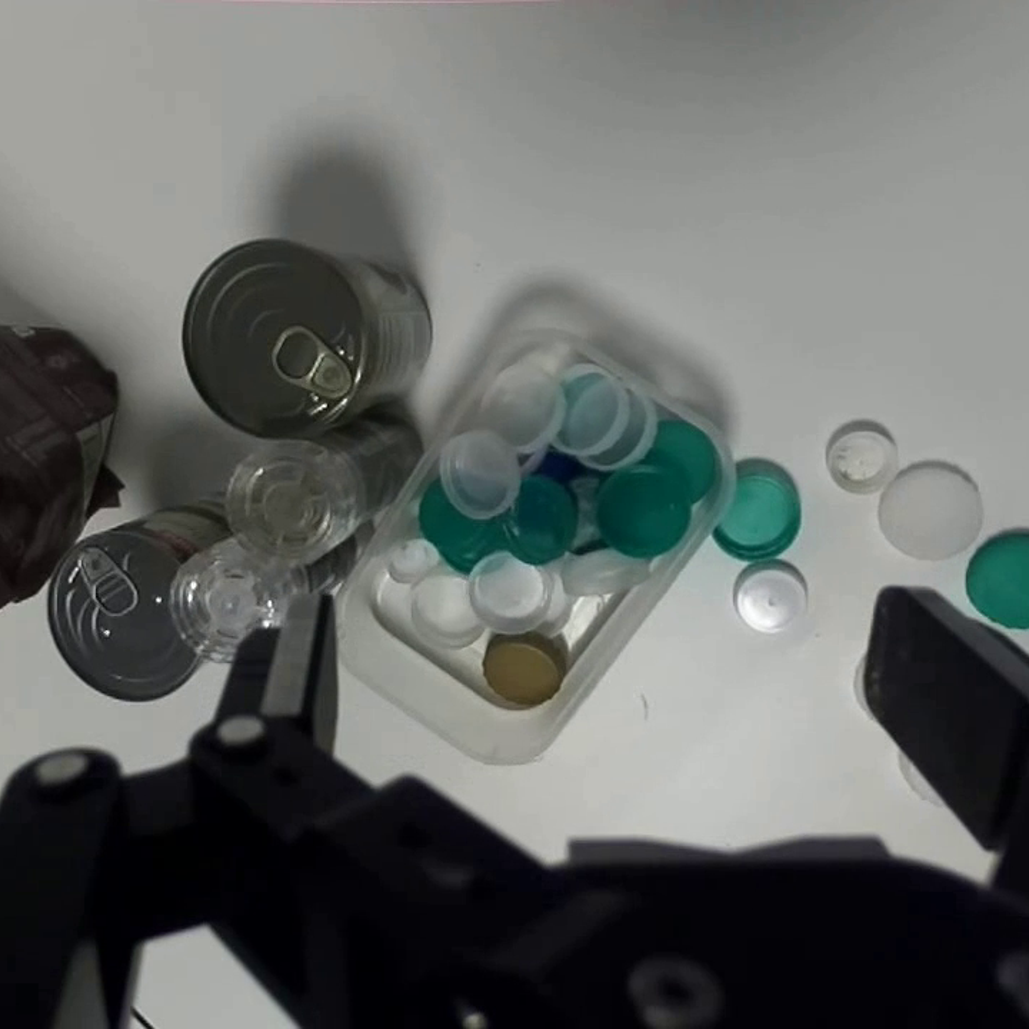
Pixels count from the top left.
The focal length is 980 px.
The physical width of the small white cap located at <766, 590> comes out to 1.2 inches.
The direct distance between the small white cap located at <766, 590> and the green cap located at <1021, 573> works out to 4.0 inches.
